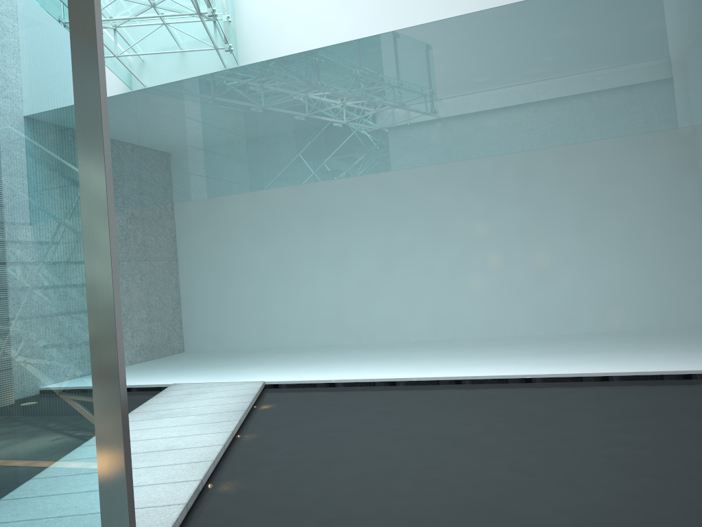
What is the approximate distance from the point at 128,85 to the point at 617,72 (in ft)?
13.2

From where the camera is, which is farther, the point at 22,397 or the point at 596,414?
the point at 596,414

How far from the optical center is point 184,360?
7.01 m

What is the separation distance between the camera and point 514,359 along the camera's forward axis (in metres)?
4.97

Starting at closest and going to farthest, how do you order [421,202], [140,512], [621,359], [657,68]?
1. [140,512]
2. [657,68]
3. [621,359]
4. [421,202]

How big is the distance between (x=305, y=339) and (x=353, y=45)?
3.81m

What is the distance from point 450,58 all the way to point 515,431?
274 centimetres

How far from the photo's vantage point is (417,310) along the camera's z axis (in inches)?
272

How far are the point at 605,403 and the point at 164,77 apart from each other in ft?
14.4

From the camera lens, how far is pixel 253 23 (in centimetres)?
511

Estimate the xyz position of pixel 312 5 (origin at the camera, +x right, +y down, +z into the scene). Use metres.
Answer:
(-0.31, -1.91, 4.92)

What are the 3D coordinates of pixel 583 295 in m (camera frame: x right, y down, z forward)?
(2.41, 0.55, 6.30)

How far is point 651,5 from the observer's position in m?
4.06

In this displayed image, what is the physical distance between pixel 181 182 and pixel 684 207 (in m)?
4.83

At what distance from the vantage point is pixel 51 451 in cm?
179

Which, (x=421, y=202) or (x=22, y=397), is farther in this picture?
(x=421, y=202)

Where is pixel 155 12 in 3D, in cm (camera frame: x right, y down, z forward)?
(-151, -177, 467)

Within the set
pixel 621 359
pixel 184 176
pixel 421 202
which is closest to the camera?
pixel 621 359

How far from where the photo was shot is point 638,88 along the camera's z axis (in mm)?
4075

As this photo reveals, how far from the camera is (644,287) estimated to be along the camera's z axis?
6106mm

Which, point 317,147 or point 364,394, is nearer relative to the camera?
point 364,394

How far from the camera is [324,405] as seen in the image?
412 centimetres

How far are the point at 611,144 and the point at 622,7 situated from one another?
2357 mm
